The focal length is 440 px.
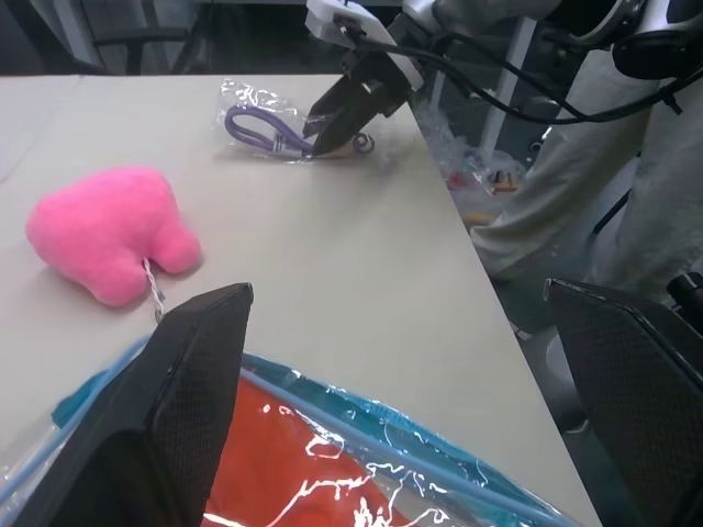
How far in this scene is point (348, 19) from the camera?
13.07 inches

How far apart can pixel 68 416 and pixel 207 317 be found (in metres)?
0.184

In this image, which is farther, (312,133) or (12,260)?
(312,133)

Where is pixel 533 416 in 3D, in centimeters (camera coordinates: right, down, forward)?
(10.1, 8.4, 23.8)

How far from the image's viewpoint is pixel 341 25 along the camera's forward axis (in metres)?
0.335

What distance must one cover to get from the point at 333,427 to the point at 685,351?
0.182 metres

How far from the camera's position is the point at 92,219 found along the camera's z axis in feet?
0.890

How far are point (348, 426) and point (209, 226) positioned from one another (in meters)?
0.190

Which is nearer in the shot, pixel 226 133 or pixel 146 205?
pixel 146 205

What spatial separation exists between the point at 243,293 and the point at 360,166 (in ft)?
1.045

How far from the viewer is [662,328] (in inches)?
2.71

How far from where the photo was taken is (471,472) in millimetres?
196

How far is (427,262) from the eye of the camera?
317mm

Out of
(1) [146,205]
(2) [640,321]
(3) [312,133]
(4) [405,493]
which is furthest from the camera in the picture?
(3) [312,133]

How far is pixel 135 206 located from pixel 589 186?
864 millimetres

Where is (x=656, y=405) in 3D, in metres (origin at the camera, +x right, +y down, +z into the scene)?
(0.047, 0.022, 0.066)

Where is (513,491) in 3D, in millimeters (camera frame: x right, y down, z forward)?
(72, 101, 190)

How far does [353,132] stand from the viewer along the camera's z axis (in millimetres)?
392

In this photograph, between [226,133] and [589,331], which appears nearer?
[589,331]

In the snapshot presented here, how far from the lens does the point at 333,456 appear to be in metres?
0.209

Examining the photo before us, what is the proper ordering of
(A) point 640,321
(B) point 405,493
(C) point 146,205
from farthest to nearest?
1. (C) point 146,205
2. (B) point 405,493
3. (A) point 640,321

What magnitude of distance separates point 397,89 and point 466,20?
3.07 inches

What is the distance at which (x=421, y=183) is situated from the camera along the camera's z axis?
1.262 ft
